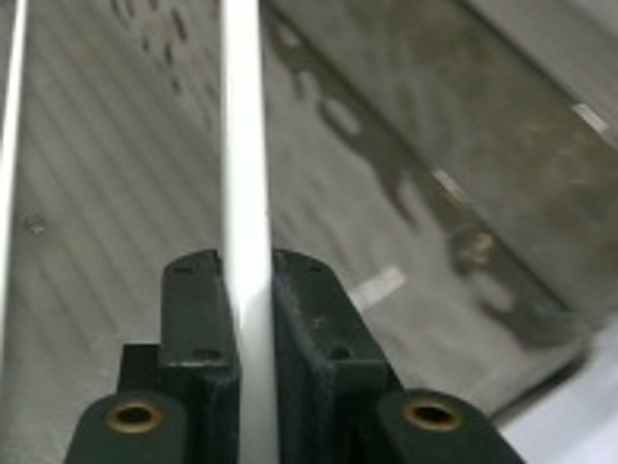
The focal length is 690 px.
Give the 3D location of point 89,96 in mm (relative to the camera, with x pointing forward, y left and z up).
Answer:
(257, 85, 53)

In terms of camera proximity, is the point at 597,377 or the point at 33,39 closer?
the point at 597,377

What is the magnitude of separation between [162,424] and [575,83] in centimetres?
29.4

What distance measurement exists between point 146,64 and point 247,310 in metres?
0.198

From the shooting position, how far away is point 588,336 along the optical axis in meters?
0.152

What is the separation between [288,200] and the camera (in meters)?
0.229

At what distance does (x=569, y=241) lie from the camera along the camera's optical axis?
0.213 m

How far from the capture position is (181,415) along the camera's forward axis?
70 mm

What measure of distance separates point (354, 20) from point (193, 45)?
0.057 meters

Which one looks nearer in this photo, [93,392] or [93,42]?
[93,392]

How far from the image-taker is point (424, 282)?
0.623 feet

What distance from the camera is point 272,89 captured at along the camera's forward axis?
210 millimetres

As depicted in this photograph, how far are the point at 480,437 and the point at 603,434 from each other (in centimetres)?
18.1

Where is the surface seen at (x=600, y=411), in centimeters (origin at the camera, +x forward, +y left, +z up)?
(23.4, -9.1, -5.7)

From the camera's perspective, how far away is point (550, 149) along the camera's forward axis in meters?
0.205

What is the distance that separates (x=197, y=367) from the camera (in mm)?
76

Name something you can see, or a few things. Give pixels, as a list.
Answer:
- white chopstick (244,118)
